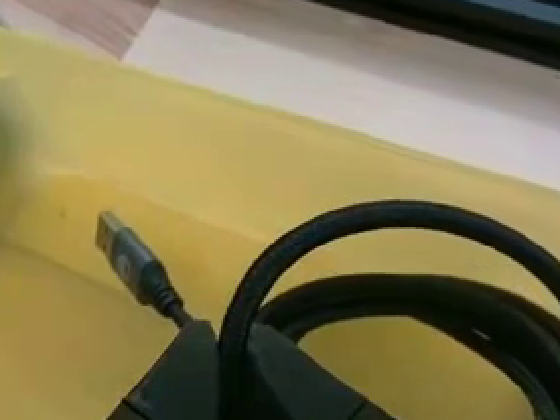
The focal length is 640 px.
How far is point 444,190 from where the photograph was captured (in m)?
0.20

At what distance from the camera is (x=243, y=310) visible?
104mm

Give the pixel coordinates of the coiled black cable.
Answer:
(397, 280)

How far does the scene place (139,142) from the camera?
0.714 feet

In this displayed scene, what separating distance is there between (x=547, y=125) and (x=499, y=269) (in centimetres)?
5.3

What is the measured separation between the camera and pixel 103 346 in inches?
7.71

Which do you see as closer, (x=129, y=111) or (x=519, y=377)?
(x=519, y=377)

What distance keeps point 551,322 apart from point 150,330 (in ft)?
0.36

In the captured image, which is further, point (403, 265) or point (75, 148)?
point (75, 148)

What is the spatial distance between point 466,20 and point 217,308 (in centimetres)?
12.7

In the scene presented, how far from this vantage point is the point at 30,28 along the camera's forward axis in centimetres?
25.3

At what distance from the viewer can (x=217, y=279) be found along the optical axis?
203 millimetres

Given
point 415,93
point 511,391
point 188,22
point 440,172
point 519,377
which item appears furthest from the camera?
point 188,22

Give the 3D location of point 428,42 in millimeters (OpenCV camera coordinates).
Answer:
(49, -57, 235)

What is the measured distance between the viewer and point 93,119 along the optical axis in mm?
212

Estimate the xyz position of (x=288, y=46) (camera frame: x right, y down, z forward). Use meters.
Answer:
(0.002, -0.059, 0.239)

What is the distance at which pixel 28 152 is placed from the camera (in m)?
0.22

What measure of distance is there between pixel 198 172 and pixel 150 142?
19 millimetres
